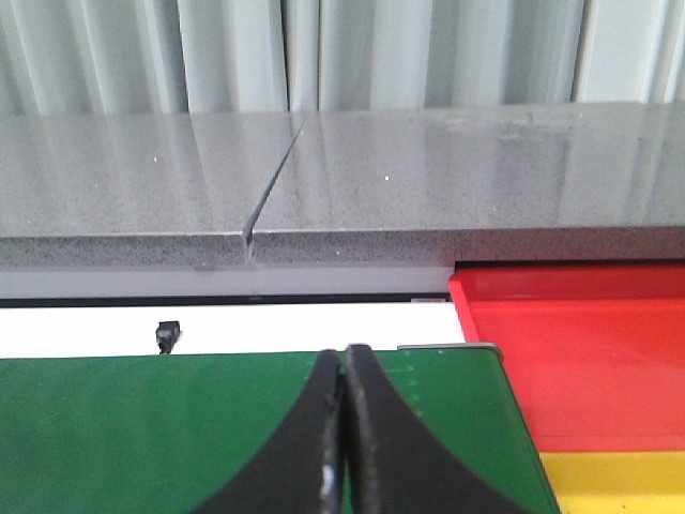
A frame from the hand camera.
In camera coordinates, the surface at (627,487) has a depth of 36.2 cm.
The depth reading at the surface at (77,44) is 111.9 cm.
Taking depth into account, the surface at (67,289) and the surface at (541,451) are 51.5 cm apart.
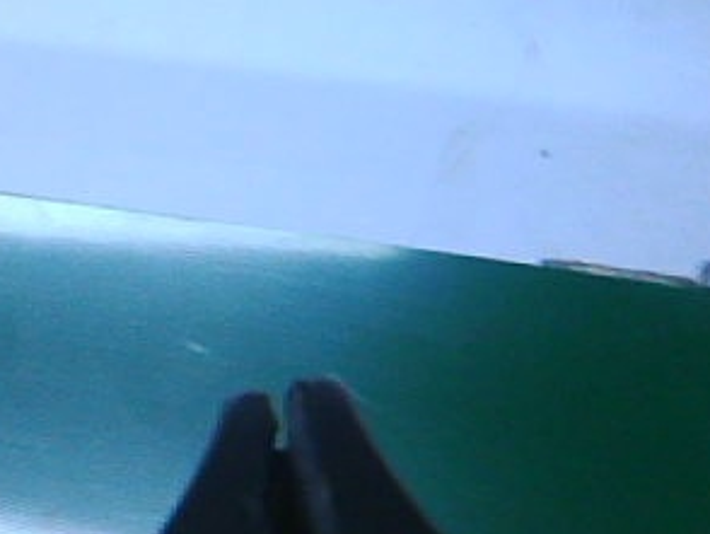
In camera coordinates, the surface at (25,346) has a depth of 25.7 cm.
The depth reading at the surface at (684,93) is 35.1 cm.
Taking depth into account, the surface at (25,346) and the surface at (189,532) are 18.1 cm apart.
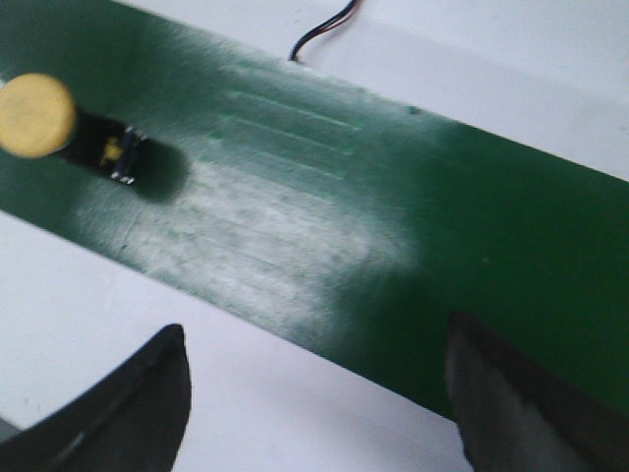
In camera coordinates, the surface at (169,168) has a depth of 27.6 cm.
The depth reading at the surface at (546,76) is 32.6 cm.
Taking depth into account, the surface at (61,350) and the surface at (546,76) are 38.3 cm apart.
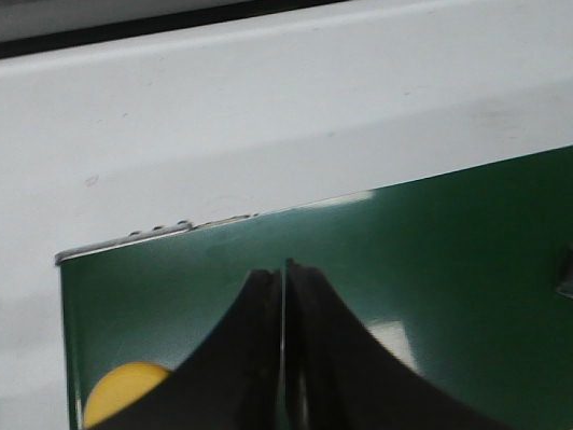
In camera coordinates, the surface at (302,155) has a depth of 38.7 cm.
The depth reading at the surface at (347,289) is 29.5 cm.
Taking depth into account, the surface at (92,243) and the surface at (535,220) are 28.5 cm apart.
